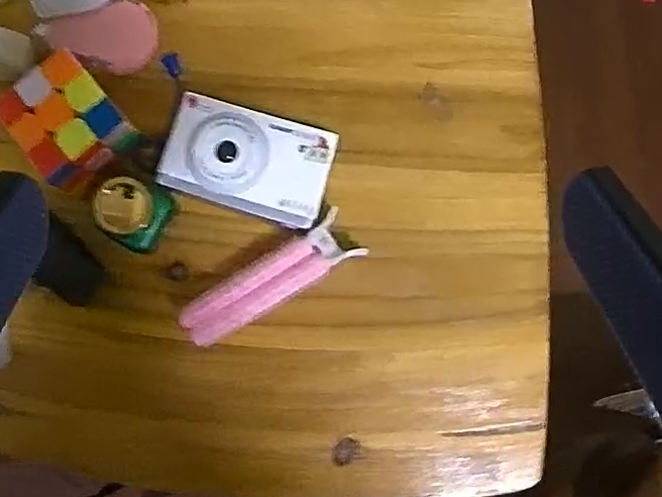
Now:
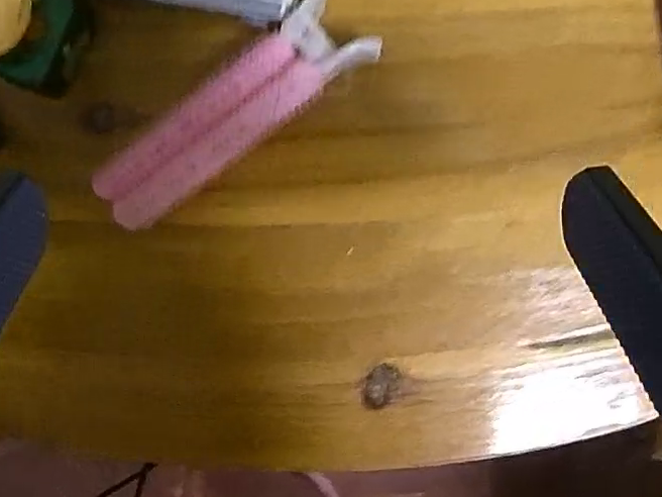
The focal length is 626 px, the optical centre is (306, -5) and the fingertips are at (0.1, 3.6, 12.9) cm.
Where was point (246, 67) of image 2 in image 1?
[283, 256]
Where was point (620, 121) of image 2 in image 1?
[519, 302]
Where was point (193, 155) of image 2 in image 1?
[245, 305]
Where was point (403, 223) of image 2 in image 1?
[368, 353]
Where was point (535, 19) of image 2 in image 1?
[472, 235]
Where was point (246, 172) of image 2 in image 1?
[271, 315]
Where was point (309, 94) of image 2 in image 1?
[320, 275]
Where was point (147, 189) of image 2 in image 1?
[214, 323]
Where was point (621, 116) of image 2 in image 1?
[520, 298]
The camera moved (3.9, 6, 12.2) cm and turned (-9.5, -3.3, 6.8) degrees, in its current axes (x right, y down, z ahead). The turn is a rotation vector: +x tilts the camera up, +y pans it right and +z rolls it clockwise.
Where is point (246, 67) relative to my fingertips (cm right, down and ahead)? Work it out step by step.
Same point in image 1: (283, 256)
Lens distortion: large, but it has little effect on this depth
With the camera's turn undone = (283, 256) rotated by (9.5, 3.3, -6.8) degrees = (343, 140)
Parallax in x = 343 - 246 = 97 px
Pixels from centre = 343 - 306 = 37 px
Depth = (focal length * move right - pixels from centre * move ahead) / parallax = (626 * 3.9 - 37 * 12.2) / 97 = (2441.4 - 451.4) / 97 = 1990 / 97 = 20.5 cm
Right of the camera = (x - centre x) * depth / focal length = (246 - 306) * 20.5 / 626 = -2.0 cm
Down from the camera = (y - centre y) * depth / focal length = (67 - (-5)) * 20.5 / 626 = 2.4 cm
Offset = (right, down, depth) - fingertips = (-2.0, 2.4, 20.5) - (0.1, 3.6, 12.9) = (-2.1, -1.2, 7.6) cm
Between the fingers? no
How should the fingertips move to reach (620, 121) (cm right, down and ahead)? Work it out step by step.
Same point in image 1: (519, 302)
Lens distortion: too large to triangulate
Estimated depth ≈ 20.6 cm
Right of the camera ≈ 11.5 cm
Down from the camera ≈ 4.6 cm
Offset = (right, down, depth) - fingertips = (11.5, 4.6, 20.6) - (0.1, 3.6, 12.9) = (11.4, 1.0, 7.7) cm
Between the fingers? no
